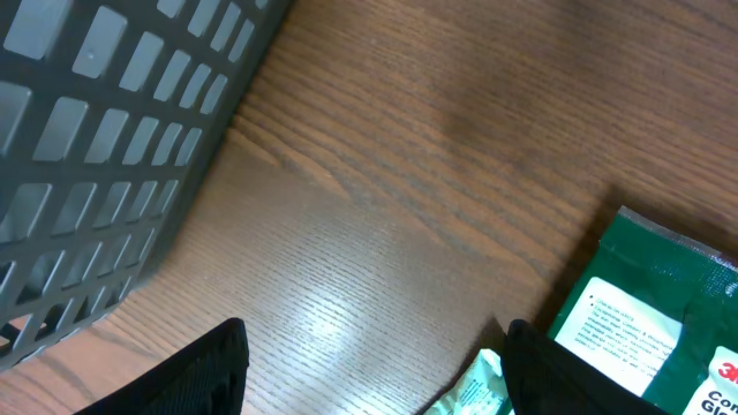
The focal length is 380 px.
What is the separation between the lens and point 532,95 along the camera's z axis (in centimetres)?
25.2

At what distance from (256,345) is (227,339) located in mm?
223

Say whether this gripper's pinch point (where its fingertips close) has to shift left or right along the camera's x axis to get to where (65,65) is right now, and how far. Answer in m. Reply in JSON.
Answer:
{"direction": "left", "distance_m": 0.106}

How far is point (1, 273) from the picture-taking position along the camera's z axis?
15.2cm

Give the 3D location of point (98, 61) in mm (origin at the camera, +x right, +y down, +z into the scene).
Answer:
(-104, -55, 140)

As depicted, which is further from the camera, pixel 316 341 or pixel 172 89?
pixel 316 341

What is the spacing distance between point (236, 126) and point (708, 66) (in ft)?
1.05

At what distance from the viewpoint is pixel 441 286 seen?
0.27 m

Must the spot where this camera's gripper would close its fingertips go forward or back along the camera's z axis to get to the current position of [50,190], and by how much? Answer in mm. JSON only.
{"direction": "forward", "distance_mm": 55}

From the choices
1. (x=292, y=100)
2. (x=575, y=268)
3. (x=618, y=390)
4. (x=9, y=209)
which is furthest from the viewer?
(x=292, y=100)

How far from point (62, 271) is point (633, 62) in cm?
35.3

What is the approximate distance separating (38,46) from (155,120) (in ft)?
0.23

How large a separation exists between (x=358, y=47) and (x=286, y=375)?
0.25 meters

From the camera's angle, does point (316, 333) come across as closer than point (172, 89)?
No

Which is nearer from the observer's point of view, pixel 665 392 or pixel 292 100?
pixel 665 392

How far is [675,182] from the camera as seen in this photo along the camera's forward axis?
24.1 centimetres

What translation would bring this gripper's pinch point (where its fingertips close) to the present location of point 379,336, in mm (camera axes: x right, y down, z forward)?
(7, 60, 178)

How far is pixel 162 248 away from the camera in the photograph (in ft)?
0.92

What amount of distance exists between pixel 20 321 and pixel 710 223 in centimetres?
40.2

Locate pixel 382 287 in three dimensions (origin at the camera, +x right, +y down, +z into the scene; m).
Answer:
(0.007, 0.058, 0.272)

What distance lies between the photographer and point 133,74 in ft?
0.52

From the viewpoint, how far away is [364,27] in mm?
268

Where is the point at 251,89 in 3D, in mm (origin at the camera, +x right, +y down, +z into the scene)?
(-90, -89, 282)

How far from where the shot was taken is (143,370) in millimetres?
304

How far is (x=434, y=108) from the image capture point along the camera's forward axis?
26.2 cm

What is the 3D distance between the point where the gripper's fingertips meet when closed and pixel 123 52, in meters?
0.15

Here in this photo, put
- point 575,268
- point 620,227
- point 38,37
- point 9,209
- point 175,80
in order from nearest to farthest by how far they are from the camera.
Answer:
point 38,37 < point 9,209 < point 175,80 < point 620,227 < point 575,268
